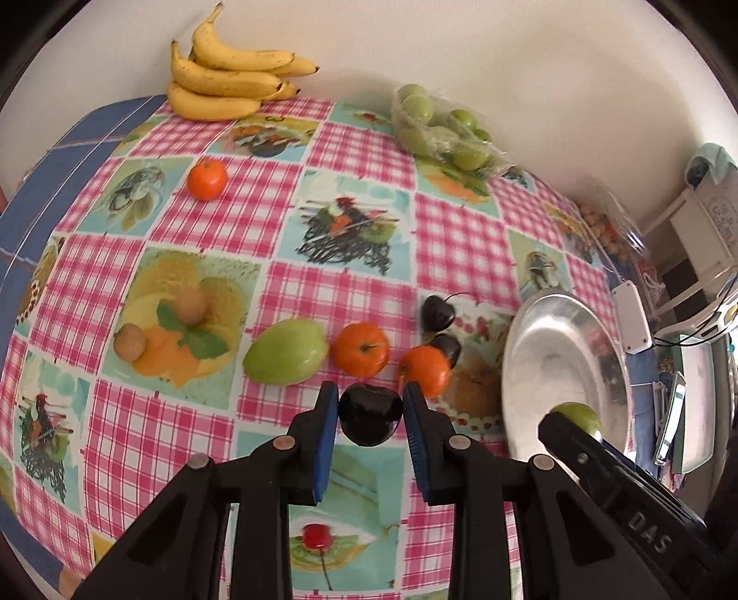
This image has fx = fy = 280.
<question>Where along the depth axis is point (415,511), counting from the camera? Reply in plain English.</question>
<answer>Point (415,511) sits about 6.4 inches away.</answer>
<question>Which is further into the scene, point (495,177) or point (148,171)? Reply in plain English.</question>
<answer>I'd go with point (495,177).</answer>
<question>What's nearer the camera in this picture, point (171,359) or point (307,458)? Reply in plain English.</question>
<answer>Should be point (307,458).</answer>
<question>What's the camera depth reading for point (544,360)? Reply in plain English.</question>
<answer>Estimated at 9.7 inches.</answer>
<question>I'm checking: point (357,284) further than 19 inches from the camera? True or false?</question>
<answer>false</answer>
<question>Tell me the distance between point (357,284) and point (495,177). Reply in plain English.</question>
<answer>That's roughly 12.4 inches.</answer>
